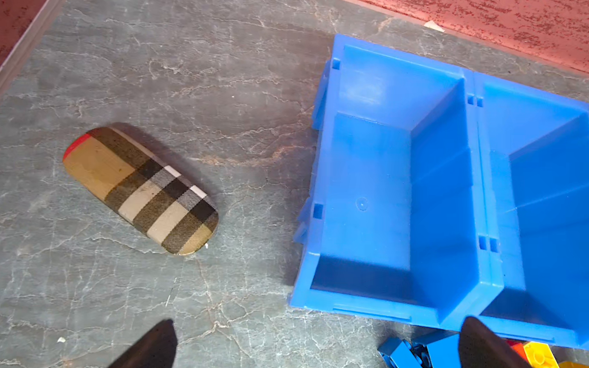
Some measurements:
| nearest to cam (point column 444, row 292|point column 500, row 6) | Point column 444, row 292. |
| nearest to cam (point column 455, row 194|point column 509, row 218) | Point column 455, row 194. |
| nearest to cam (point column 341, row 130|point column 307, row 275) | Point column 307, row 275. |
| point-to-point distance point column 509, row 218–point column 307, row 275 | 12 in. |
| range to point column 414, row 10 | 18 in. |
| point column 341, row 130 distance from point column 444, row 292 | 8 in. |
